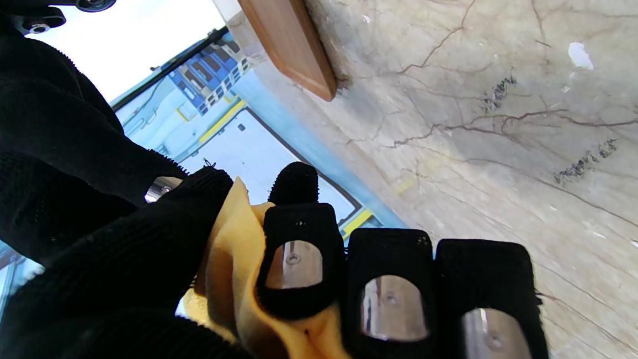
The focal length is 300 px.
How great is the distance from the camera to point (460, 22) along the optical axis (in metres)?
0.159

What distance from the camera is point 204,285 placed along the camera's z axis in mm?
79

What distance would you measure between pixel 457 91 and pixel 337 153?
17.32 inches

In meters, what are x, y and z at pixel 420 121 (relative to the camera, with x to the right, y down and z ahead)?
(0.086, -0.048, 0.256)

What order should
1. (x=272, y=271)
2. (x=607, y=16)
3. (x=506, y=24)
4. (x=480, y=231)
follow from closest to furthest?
(x=272, y=271) → (x=607, y=16) → (x=506, y=24) → (x=480, y=231)

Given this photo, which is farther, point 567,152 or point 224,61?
point 224,61

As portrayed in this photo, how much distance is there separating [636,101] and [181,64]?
1085 mm

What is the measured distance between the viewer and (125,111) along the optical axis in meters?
0.983

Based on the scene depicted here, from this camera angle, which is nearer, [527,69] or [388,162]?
[527,69]

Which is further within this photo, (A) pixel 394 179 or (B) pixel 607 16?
(A) pixel 394 179

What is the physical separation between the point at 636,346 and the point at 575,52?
209mm

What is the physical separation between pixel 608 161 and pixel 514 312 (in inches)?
4.73

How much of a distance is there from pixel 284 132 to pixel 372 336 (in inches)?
29.37

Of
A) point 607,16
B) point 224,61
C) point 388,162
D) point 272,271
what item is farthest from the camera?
point 224,61

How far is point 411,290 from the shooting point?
0.066m

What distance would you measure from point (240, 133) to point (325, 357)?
825 millimetres

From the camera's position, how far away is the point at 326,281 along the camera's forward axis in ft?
0.224

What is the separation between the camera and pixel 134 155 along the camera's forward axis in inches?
4.72

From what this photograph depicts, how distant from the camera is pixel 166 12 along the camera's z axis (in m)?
0.977

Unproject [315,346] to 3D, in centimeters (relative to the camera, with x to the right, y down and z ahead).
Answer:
(-0.1, 3.4, 6.0)

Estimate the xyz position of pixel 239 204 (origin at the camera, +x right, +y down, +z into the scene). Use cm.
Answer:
(-2.3, 0.7, 8.7)

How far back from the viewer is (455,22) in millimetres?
162

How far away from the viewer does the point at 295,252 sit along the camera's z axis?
0.073 m
